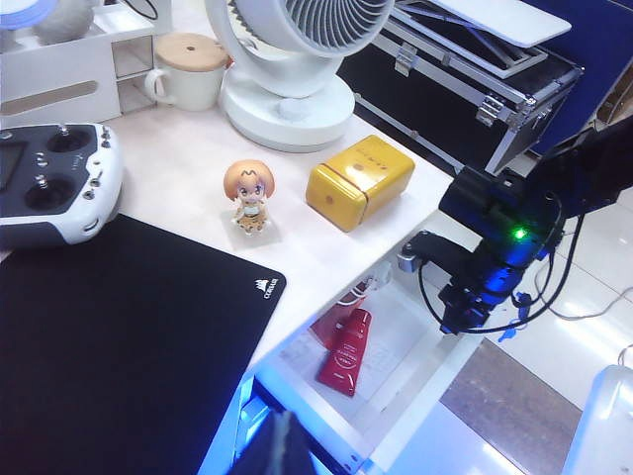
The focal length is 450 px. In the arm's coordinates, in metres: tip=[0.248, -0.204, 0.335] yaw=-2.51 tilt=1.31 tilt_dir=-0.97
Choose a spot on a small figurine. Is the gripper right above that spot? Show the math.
Small figurine: at (249, 182)
Going straight down, the gripper lands: below the image
Gap right in the image ≈ -0.051 m
Gap up in the image ≈ 0.344 m
Image right, in the arm's axes = (cos(yaw), sin(yaw)) = (cos(-2.51), sin(-2.51)) = (-0.807, -0.590)
Image up, in the arm's axes = (-sin(yaw), cos(yaw)) = (0.590, -0.807)
Move = gap right × image right + gap up × image up = -0.051 × (-0.807, -0.590) + 0.344 × (0.590, -0.807) = (0.244, -0.248) m
Goal = tip + move = (0.248, -0.204) + (0.244, -0.248) = (0.492, -0.452) m
Length of the move = √(0.244² + (-0.248)²) = 0.348 m
Lined up (within 0.02 m)? 0.348 ≥ 0.02, so no
